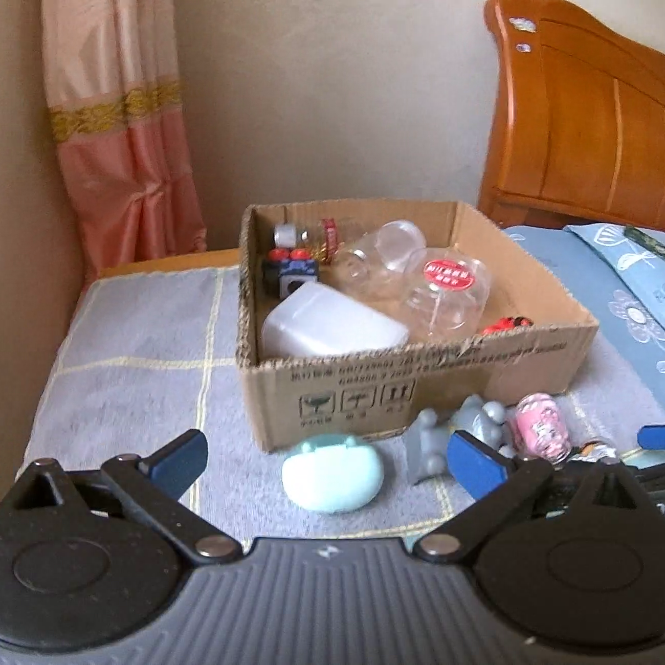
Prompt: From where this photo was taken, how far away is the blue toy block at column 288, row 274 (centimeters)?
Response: 32.4 centimeters

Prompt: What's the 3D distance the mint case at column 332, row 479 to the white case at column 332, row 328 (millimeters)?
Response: 96 millimeters

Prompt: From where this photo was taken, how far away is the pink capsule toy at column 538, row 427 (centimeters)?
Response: 22.7 centimeters

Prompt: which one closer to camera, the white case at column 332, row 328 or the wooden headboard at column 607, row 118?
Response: the white case

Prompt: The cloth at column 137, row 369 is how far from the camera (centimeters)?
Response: 28.4 centimeters

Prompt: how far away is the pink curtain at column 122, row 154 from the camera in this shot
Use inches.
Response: 19.4 inches

